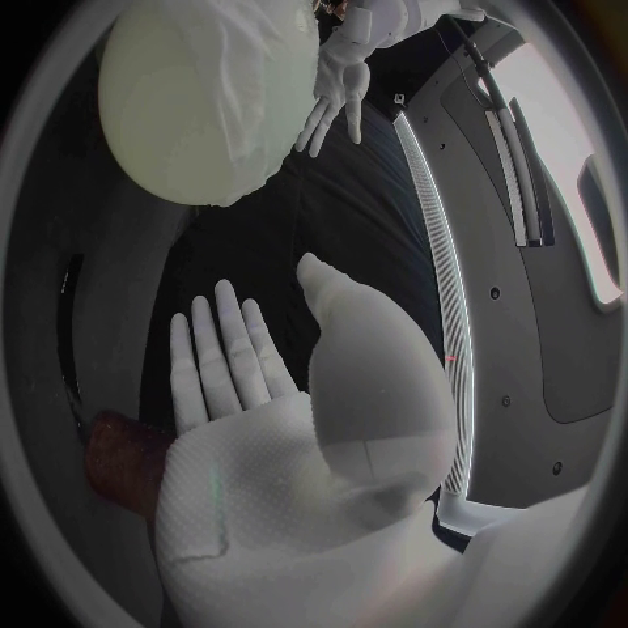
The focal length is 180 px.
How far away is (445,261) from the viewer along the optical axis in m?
1.236

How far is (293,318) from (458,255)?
1426 millimetres

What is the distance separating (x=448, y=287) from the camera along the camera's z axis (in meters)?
1.201

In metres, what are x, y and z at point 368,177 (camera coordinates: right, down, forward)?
(0.435, -0.802, 1.104)

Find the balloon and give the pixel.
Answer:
(151, 80)

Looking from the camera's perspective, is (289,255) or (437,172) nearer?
(289,255)

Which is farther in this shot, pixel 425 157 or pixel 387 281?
pixel 425 157

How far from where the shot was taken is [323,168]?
0.916 metres

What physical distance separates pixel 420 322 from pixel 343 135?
1.288 metres

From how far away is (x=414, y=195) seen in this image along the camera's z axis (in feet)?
4.738

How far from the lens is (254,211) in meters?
0.677

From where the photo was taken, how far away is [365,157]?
1168mm

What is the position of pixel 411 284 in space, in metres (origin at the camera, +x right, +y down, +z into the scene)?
(0.701, -0.159, 1.079)

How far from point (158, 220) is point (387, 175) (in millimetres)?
1640

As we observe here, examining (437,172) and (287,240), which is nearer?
(287,240)

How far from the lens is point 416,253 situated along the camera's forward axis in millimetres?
1201

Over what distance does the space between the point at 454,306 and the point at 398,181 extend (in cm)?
102.3

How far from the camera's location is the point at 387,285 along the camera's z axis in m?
0.958
